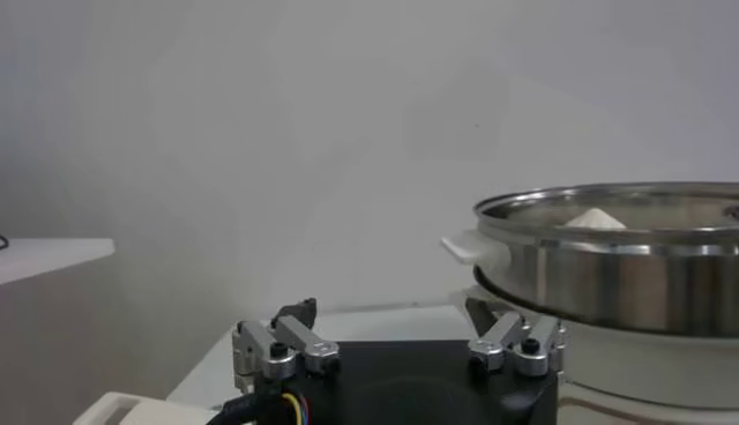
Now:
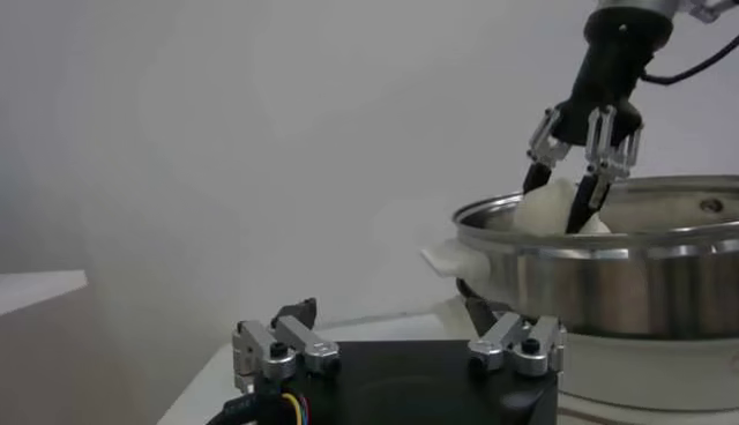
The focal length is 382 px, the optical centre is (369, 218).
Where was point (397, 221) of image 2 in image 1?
[414, 212]
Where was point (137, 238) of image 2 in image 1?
[160, 215]
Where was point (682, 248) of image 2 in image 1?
[705, 248]
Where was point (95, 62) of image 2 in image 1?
[129, 41]
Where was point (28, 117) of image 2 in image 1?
[63, 91]
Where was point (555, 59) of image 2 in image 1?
[583, 60]
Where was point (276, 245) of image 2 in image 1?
[294, 229]
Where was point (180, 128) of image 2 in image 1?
[208, 110]
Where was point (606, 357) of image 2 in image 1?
[621, 350]
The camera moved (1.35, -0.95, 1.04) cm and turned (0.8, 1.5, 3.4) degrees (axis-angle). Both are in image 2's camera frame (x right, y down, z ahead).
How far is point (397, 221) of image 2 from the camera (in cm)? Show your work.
In image 1: (414, 212)
Lens distortion: small
With the camera's turn undone = (414, 212) rotated by (-0.8, -1.5, -3.4) degrees = (404, 215)
Disparity in x = 404 - 397 = 7 px, too small to triangulate
Depth by eye ~ 69.9 cm
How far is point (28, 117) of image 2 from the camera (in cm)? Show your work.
In image 1: (63, 91)
Lens distortion: small
With the camera's turn undone = (63, 91) rotated by (-0.8, -1.5, -3.4) degrees = (41, 113)
Disparity in x = 41 - 28 = 13 px
Pixels from centre = 41 - 369 = -328 px
Depth = (focal length * move right - pixels from centre * move ahead) / disparity = (382 * 1.35 - (-328) * 1.04) / 13 = (515.7 - (-341.12)) / 13 = 856.82 / 13 = 65.9 cm
